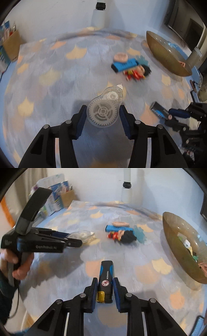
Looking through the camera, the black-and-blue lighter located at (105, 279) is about 120 mm away.
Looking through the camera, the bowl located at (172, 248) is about 131 mm away.
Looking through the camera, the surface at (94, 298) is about 83 mm away.
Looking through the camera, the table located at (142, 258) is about 165 mm away.
